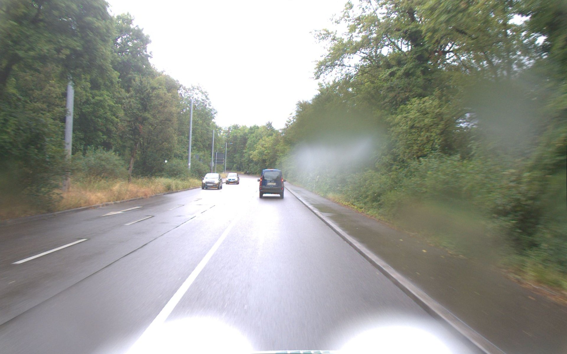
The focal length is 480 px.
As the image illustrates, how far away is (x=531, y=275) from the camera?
696 centimetres

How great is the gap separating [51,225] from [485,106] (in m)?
13.9

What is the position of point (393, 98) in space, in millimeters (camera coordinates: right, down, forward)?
(4603, -3156, 20810)

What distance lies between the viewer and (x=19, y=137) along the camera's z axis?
13494mm

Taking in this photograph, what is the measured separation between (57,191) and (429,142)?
49.3 ft

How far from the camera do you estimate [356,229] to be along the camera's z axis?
512 inches

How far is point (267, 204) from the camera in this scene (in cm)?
2447

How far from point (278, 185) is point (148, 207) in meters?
10.8

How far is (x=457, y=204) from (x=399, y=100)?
27.3 feet

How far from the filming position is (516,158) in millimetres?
8461

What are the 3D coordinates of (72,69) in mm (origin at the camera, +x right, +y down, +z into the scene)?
(-7033, -3249, 15551)

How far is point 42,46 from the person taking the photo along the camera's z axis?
12091mm

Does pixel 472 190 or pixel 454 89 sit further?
pixel 454 89

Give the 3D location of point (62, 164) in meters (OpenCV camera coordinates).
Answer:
(-8.13, -0.33, 17.19)

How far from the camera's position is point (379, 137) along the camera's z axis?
20390mm

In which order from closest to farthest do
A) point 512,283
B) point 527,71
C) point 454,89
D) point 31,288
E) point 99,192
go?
point 31,288 → point 512,283 → point 527,71 → point 454,89 → point 99,192

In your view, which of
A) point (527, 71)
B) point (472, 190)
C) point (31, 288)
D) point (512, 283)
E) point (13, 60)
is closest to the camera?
point (31, 288)

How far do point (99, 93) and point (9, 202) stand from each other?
2600cm

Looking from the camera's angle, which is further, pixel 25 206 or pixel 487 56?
pixel 25 206

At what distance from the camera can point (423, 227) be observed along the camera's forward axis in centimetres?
1317

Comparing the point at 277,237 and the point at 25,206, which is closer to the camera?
the point at 277,237

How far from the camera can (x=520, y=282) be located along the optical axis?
686cm

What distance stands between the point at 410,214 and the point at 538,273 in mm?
7499
